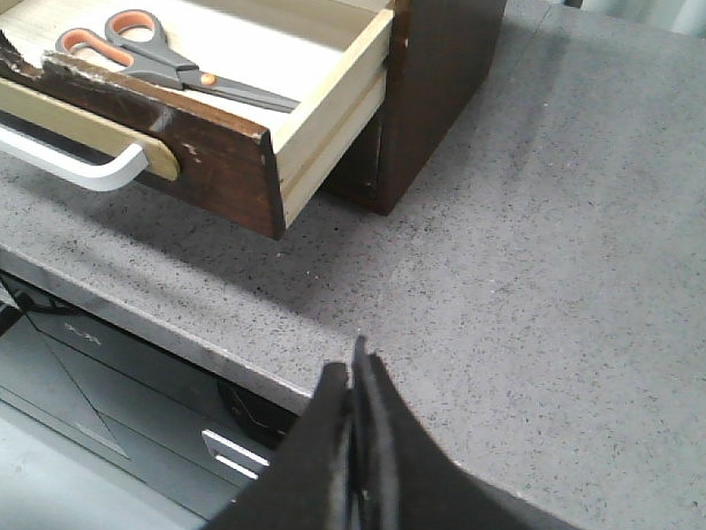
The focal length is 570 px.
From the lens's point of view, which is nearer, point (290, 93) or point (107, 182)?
point (107, 182)

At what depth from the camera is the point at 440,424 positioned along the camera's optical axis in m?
0.373

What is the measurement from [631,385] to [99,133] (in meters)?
0.376

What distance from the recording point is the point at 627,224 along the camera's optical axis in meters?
0.490

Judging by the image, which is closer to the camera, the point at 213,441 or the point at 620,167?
the point at 620,167

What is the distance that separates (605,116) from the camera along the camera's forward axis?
582 mm

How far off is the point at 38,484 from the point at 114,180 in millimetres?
1069

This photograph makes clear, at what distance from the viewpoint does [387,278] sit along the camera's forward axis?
44.4cm

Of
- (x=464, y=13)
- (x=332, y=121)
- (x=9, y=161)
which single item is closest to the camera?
(x=332, y=121)

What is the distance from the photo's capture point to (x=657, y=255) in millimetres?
469

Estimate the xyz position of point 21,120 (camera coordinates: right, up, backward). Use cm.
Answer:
(-20.7, 9.0, -35.2)

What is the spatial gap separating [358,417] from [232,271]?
365mm

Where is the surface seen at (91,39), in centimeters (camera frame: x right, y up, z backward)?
(-18.6, 16.1, -40.1)

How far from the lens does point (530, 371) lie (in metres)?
0.399

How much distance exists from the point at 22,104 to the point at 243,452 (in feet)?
1.377

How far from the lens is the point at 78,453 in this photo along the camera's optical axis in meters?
1.165

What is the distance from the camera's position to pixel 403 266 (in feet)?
1.481
